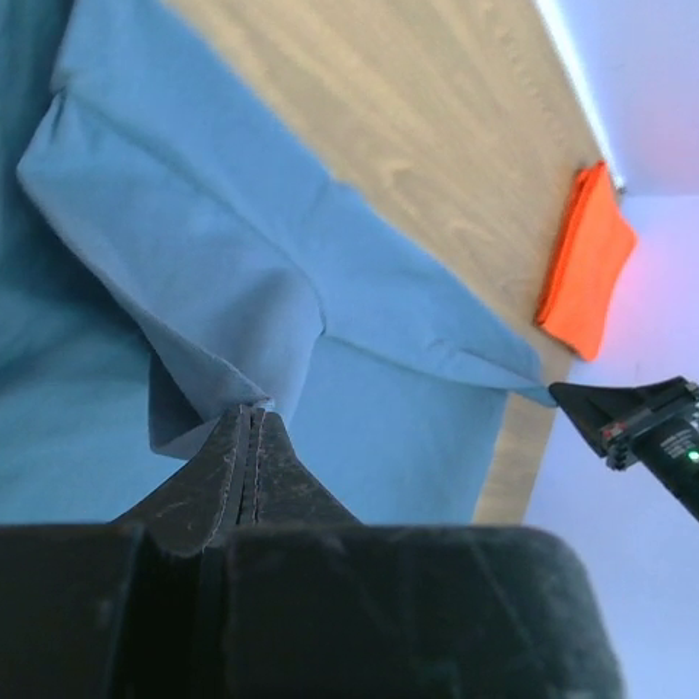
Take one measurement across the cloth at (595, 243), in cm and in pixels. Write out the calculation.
Real span: about 20.8 cm
Endpoints: (567, 344), (612, 184)
Apparent span = sqrt((612 - 567)^2 + (344 - 184)^2) = 166 px
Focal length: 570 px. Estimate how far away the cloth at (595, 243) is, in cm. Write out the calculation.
Distance = focal length * real span / apparent span = 570 * 20.8 / 166 = 71.4 cm
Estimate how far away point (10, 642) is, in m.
0.030
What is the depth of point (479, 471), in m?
0.656
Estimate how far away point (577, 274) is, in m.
0.706
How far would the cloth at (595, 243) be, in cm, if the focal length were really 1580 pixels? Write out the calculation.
Distance = focal length * real span / apparent span = 1580 * 20.8 / 166 = 198.0 cm
